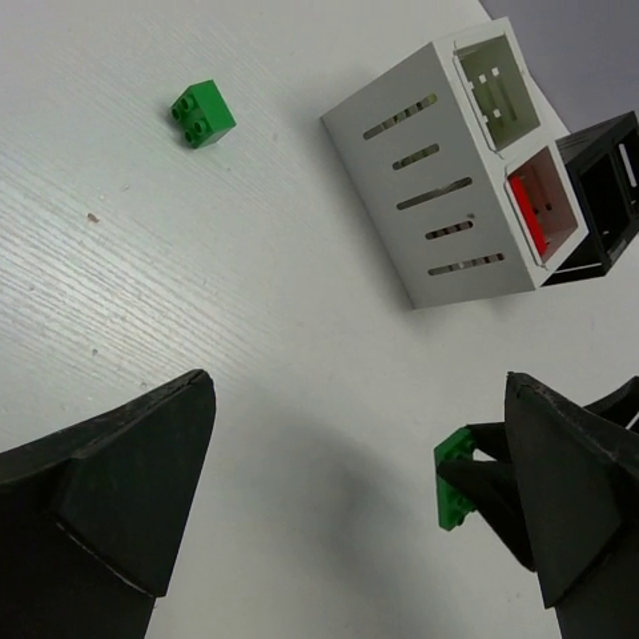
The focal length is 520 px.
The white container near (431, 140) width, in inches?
6.3

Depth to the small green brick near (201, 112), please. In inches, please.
13.1

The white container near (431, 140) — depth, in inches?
14.9

